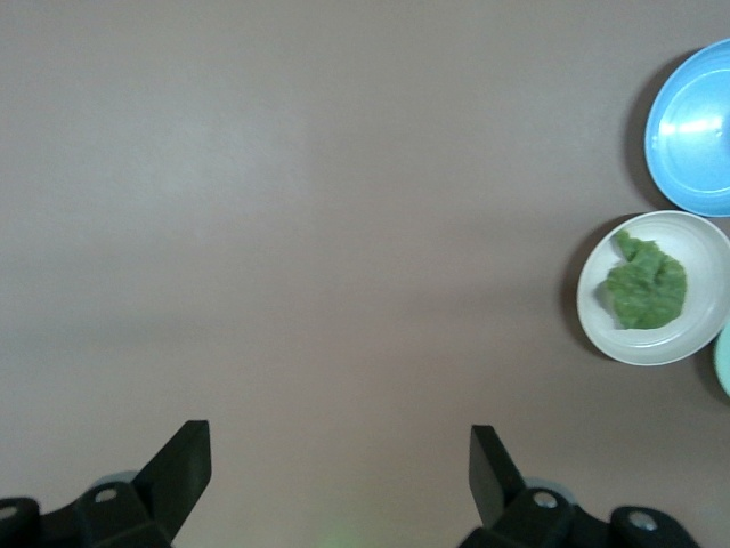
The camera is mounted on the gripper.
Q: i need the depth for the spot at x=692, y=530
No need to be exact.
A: about 0.64 meters
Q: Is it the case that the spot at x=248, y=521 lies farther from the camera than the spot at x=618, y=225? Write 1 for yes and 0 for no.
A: 1
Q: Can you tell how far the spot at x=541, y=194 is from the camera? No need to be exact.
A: about 0.55 meters
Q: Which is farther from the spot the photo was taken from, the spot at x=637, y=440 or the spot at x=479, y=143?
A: the spot at x=637, y=440
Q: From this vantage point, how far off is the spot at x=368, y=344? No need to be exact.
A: about 0.59 meters
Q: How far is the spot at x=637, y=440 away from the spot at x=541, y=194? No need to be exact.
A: about 0.38 meters
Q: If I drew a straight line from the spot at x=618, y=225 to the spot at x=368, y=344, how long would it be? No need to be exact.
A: about 0.35 meters
